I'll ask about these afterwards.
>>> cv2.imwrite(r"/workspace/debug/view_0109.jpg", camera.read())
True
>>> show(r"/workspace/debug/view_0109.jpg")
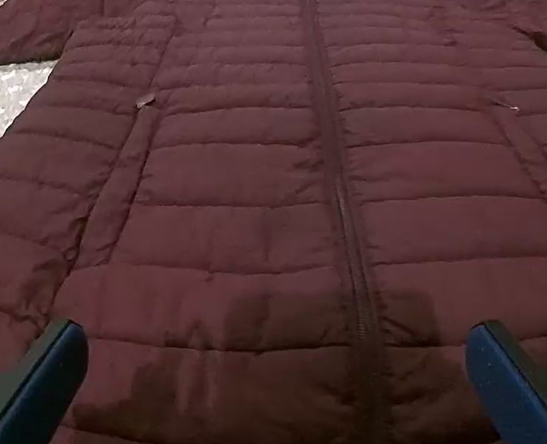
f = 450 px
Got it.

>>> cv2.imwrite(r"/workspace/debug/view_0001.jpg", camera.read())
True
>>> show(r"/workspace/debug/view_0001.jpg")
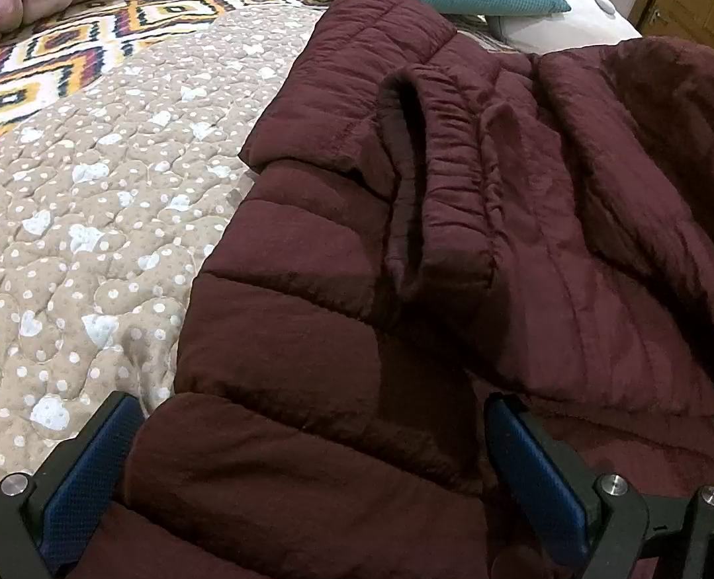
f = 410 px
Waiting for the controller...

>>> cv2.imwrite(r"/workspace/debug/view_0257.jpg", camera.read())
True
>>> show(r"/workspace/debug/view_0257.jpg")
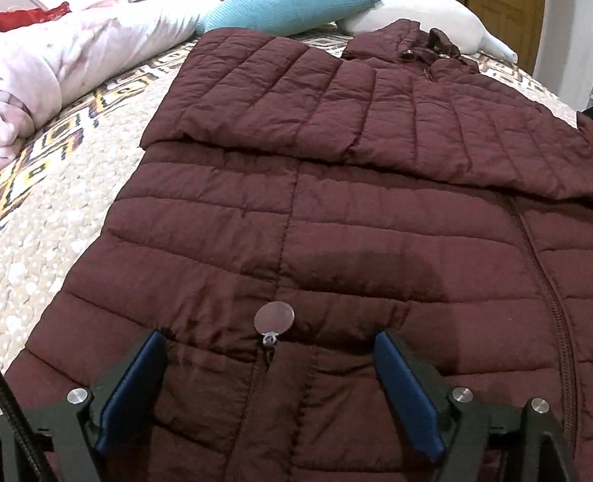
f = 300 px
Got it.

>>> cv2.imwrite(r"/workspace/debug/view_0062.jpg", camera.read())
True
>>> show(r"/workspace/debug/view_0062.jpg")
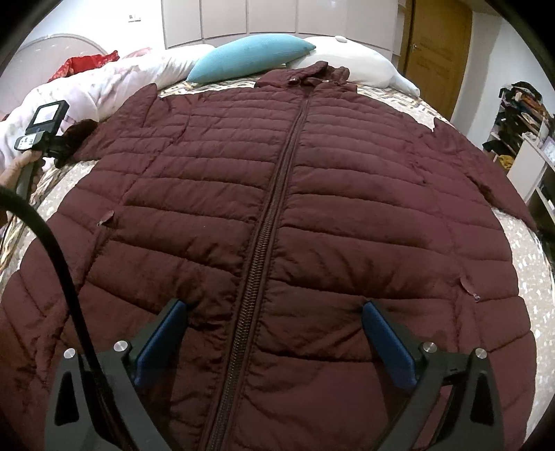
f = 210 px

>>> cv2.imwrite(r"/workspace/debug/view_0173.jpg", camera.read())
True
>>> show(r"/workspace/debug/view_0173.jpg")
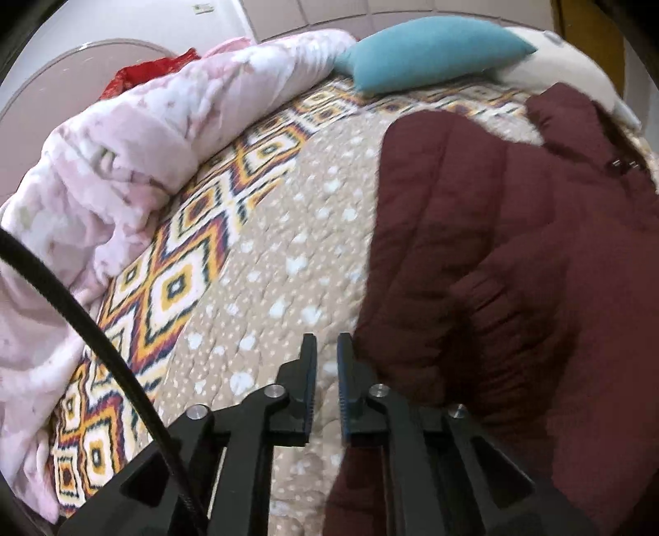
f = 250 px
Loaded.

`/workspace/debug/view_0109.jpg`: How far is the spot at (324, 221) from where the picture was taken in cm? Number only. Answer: 24.6
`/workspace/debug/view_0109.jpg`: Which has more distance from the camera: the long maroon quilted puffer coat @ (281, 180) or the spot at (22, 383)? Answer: long maroon quilted puffer coat @ (281, 180)
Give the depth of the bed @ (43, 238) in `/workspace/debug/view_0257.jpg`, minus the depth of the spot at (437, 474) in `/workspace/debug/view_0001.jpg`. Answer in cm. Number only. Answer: 7.4
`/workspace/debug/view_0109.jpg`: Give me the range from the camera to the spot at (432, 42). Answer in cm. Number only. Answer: 39.2
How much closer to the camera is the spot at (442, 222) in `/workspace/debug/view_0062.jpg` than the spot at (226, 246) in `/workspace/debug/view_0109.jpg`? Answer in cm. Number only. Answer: 10.2
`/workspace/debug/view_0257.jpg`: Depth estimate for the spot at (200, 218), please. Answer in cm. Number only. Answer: 14.3
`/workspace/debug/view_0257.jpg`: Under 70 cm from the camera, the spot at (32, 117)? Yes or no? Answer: Yes
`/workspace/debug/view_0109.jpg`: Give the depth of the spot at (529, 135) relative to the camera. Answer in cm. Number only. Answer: 29.4
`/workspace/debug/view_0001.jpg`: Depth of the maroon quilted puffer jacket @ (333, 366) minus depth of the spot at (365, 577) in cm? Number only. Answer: 2.7
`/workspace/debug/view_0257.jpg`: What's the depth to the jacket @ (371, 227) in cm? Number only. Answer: 14.3
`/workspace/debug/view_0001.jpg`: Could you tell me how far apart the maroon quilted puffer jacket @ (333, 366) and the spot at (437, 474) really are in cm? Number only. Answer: 3.7
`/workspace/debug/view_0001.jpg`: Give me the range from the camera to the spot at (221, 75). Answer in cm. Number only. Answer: 23.3
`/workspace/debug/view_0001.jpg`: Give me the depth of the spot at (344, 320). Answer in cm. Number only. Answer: 10.5
